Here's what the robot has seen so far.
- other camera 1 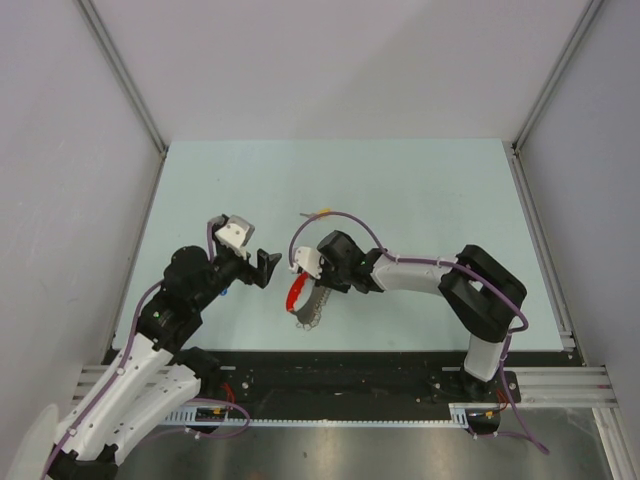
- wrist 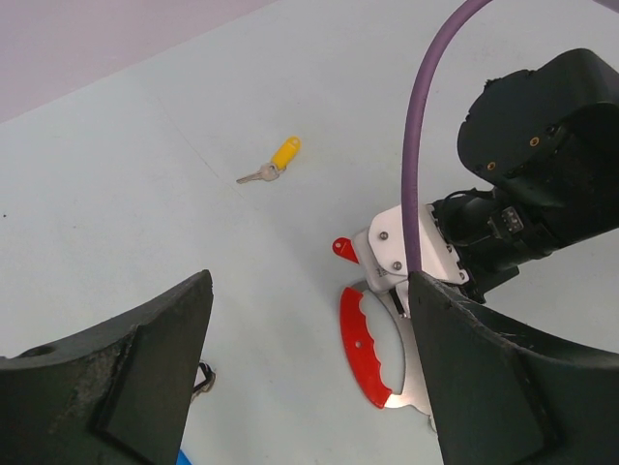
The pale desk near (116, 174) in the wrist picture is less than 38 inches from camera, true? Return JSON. {"value": true}
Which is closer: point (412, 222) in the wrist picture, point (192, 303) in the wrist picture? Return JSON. {"value": "point (192, 303) in the wrist picture"}
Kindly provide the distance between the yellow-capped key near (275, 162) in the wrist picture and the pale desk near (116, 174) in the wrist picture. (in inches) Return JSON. {"value_in": 8.1}
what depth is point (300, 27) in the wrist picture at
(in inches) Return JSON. {"value_in": 23.9}
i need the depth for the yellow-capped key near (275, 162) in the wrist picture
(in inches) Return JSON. {"value_in": 18.5}
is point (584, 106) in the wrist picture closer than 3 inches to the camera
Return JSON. {"value": false}
